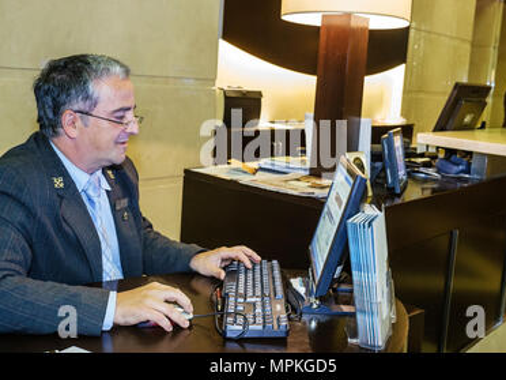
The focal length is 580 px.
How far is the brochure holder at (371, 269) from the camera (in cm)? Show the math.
Edge pixels: (366, 204), (378, 350)
True size ≈ 28.3 cm
Size in the image = sqrt((378 - 366)^2 + (350 - 204)^2) = 146 px
Depth = focal length * true size / size in the image = 580 * 28.3 / 146 = 112.4 cm
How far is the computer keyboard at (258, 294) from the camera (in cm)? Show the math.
Edge pixels: (262, 260), (262, 338)
True size ≈ 17.4 cm
Size in the image = 338 - 260 = 78 px
Depth = focal length * true size / size in the image = 580 * 17.4 / 78 = 129.4 cm
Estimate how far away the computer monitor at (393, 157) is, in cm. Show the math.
Edge pixels: (390, 130), (398, 195)
True size ≈ 27.1 cm
Size in the image = sqrt((398 - 390)^2 + (195 - 130)^2) = 65 px
Depth = focal length * true size / size in the image = 580 * 27.1 / 65 = 241.8 cm
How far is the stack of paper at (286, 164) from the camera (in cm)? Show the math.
Edge pixels: (258, 165), (309, 165)
True size ≈ 23.9 cm
Size in the image = 309 - 258 = 51 px
Depth = focal length * true size / size in the image = 580 * 23.9 / 51 = 271.8 cm
